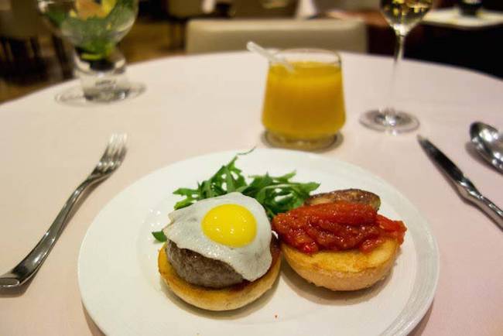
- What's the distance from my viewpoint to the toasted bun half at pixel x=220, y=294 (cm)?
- 34.4 cm
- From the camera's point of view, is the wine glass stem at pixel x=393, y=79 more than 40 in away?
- No
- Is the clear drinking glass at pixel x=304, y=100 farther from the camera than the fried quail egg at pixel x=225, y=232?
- Yes
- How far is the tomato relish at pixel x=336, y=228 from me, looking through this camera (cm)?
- 37.4 cm
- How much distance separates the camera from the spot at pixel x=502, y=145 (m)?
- 0.498 m
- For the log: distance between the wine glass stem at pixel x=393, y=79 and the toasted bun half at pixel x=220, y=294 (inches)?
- 13.4 in
